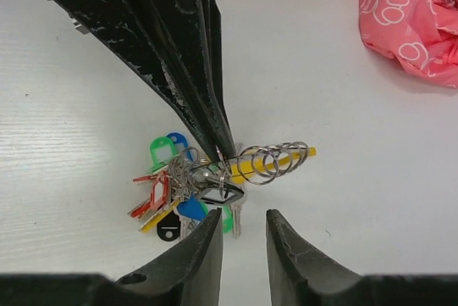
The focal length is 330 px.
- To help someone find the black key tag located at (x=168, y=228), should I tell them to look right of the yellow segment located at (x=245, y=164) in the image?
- no
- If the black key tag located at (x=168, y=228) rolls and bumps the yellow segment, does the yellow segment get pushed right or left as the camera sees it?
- right
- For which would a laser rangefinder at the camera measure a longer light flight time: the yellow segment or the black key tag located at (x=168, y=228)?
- the black key tag
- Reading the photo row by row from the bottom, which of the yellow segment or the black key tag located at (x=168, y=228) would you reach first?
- the black key tag
